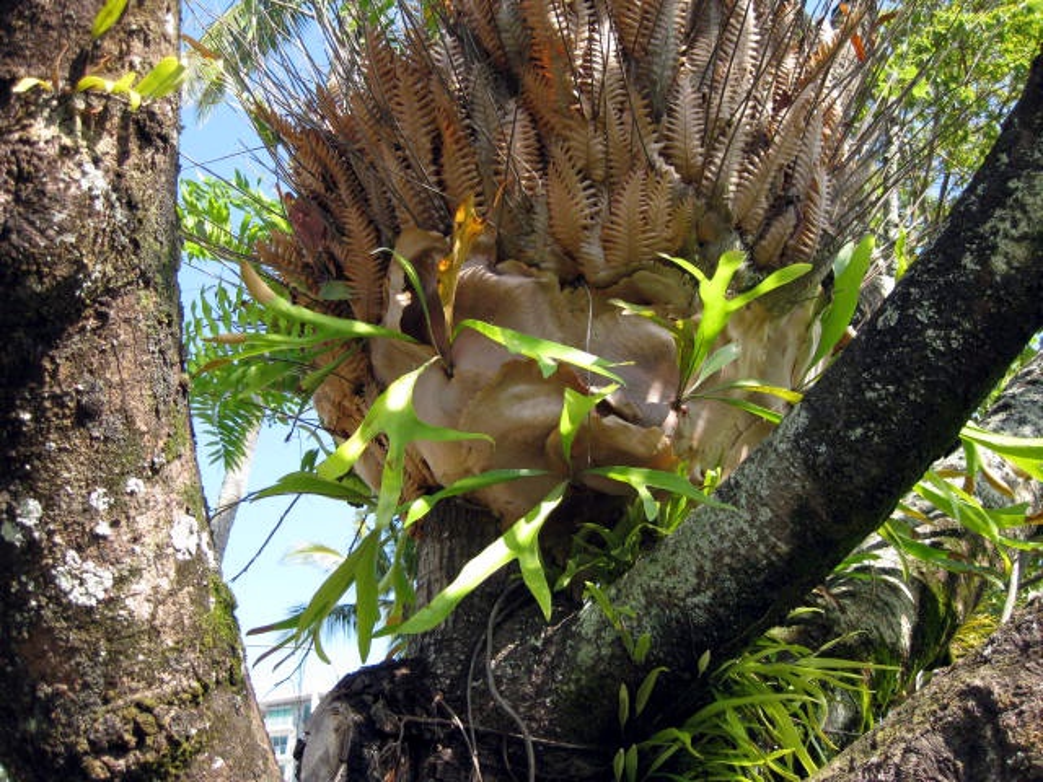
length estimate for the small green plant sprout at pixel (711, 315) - 24.0 cm.
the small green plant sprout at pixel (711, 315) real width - 16.5 cm.
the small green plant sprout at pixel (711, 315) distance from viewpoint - 203.6 cm.
